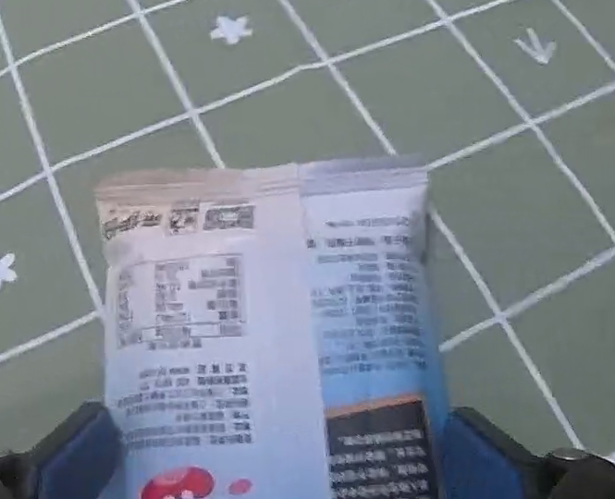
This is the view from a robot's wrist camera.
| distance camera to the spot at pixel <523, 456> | 11.4 cm |
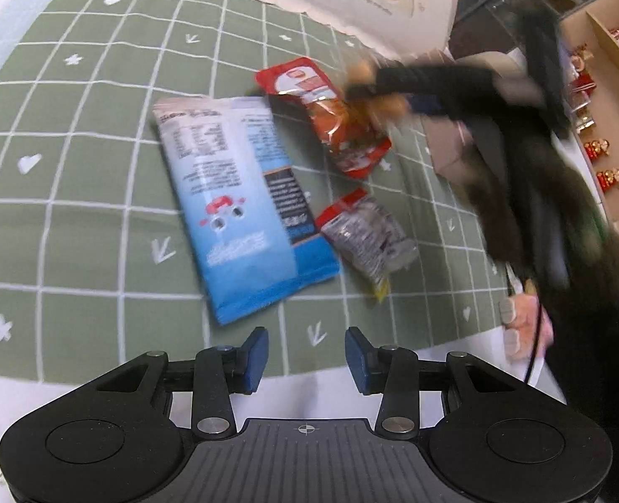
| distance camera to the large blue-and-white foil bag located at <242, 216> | 17.7 cm |
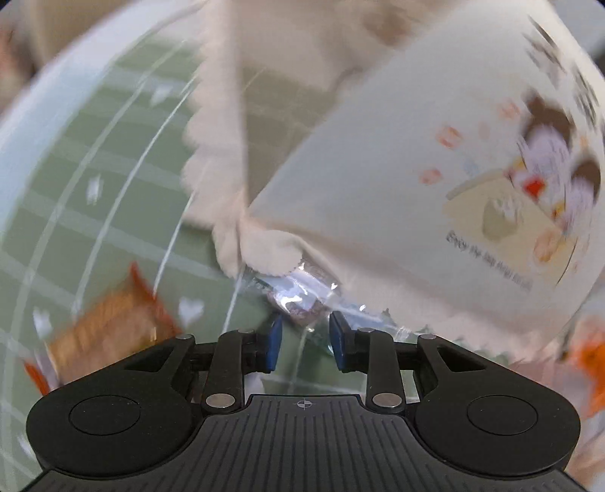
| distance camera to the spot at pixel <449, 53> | 10.0 cm |
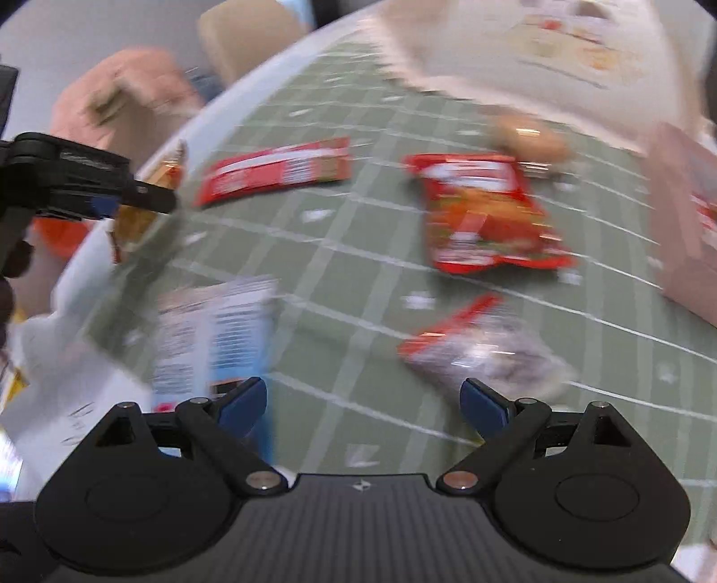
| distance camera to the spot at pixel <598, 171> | 25.9 cm |
